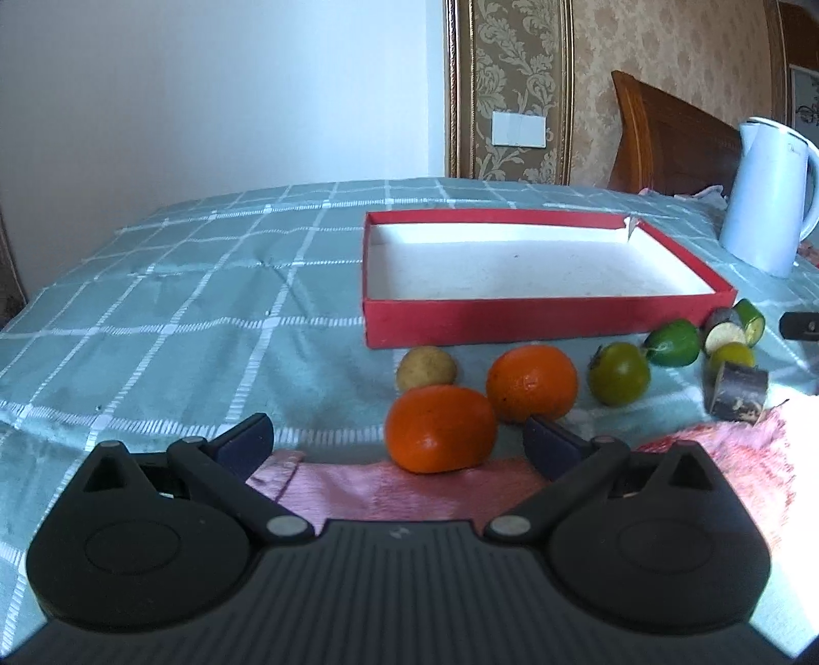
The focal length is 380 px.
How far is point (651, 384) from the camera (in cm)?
19.4
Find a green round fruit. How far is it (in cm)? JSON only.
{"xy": [618, 374], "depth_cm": 17.2}
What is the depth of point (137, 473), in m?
0.068
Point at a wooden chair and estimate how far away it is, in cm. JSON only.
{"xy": [666, 138], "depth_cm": 96.6}
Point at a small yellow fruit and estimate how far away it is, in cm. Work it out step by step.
Pixel: (426, 366)
Endpoints: (396, 373), (455, 361)
Apparent span = √((455 - 396)² + (373 - 361)²) = 60 px
Actual span ≈ 3.1 cm
Depth = focal length · actual span / apparent span = 380 · 3.1 / 60 = 19.6 cm
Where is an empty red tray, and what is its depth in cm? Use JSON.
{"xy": [538, 320], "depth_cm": 22.6}
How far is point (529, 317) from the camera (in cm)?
22.5
